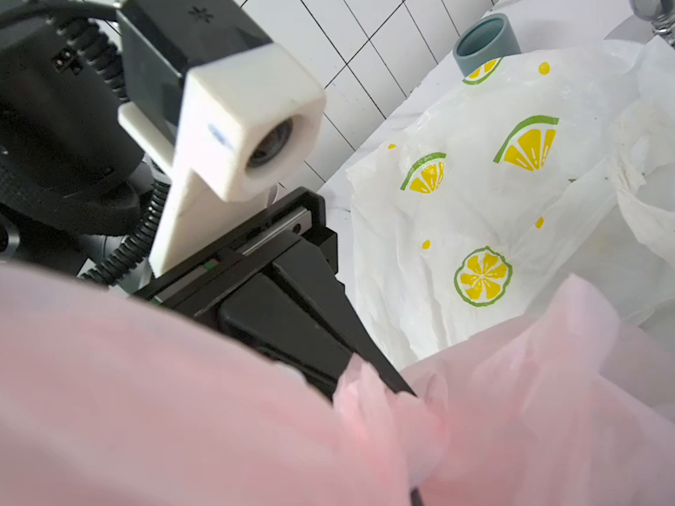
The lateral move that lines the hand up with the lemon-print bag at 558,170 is 183 mm right.
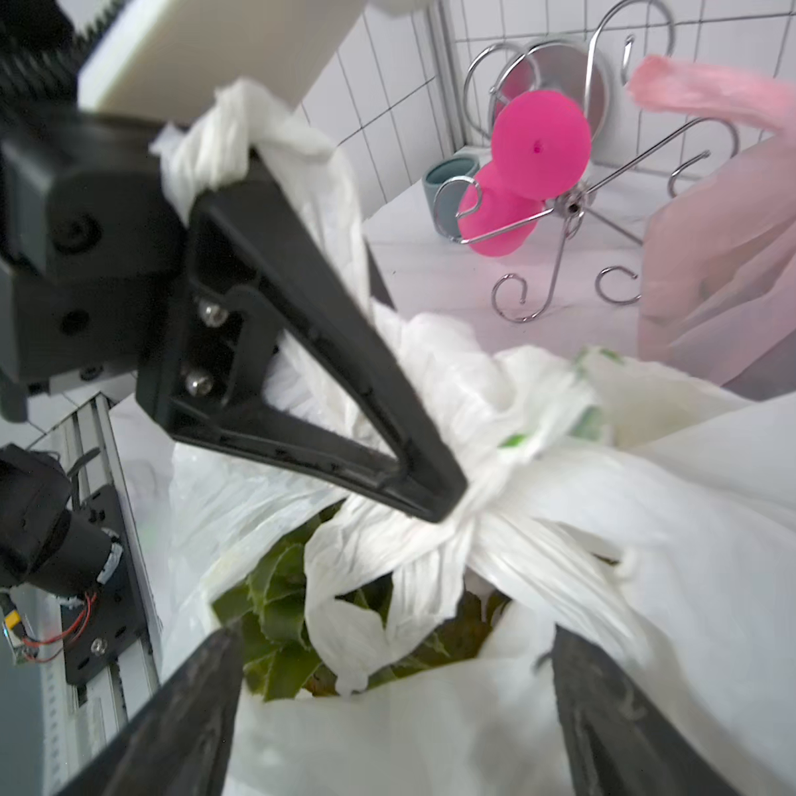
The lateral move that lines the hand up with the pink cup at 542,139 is 111 mm right.
